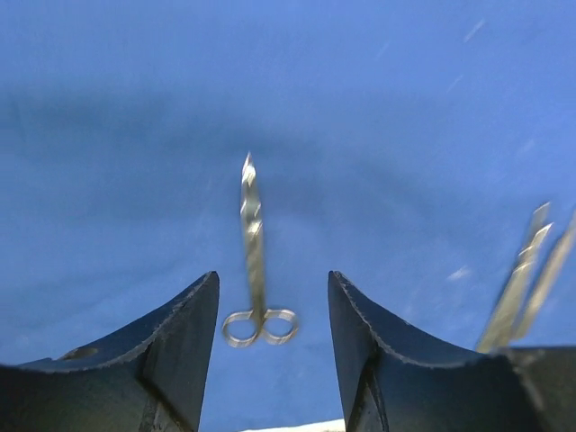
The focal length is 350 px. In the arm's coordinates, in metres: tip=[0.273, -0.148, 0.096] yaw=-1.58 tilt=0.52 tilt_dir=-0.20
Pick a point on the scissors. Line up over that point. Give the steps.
Scissors: at (254, 253)
Where the gripper would land: (265, 218)
Gap right in the image ≈ -0.008 m
Gap up in the image ≈ -0.024 m
Image right, in the arm's axes = (cos(yaw), sin(yaw)) = (cos(-1.58), sin(-1.58)) = (-0.009, -1.000)
Image up, in the arm's axes = (-sin(yaw), cos(yaw)) = (1.000, -0.009)
Move = gap right × image right + gap up × image up = -0.008 × (-0.009, -1.000) + (-0.024) × (1.000, -0.009) = (-0.024, 0.008) m
Target = tip + move = (0.273, -0.148) + (-0.024, 0.008) = (0.249, -0.140) m
Distance to move = √((-0.024)² + 0.008²) = 0.025 m
Lined up before moving (within 0.02 m)? 0.025 ≥ 0.02, so no
